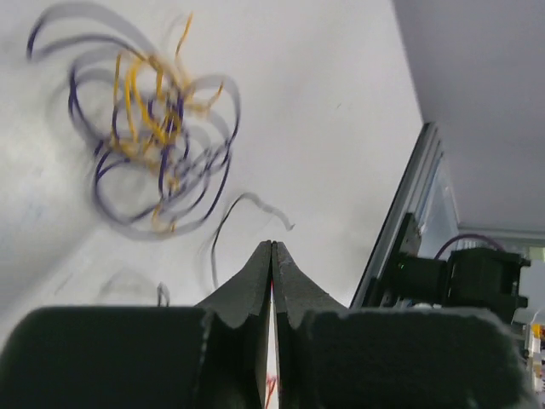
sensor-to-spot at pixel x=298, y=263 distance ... 308 mm
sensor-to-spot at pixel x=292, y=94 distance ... 295 mm
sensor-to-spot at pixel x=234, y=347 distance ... 45 mm
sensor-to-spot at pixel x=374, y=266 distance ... 437 mm
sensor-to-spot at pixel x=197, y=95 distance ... 218 mm
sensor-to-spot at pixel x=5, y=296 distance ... 145 mm
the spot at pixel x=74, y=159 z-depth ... 164 mm
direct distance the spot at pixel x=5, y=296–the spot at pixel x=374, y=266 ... 385 mm
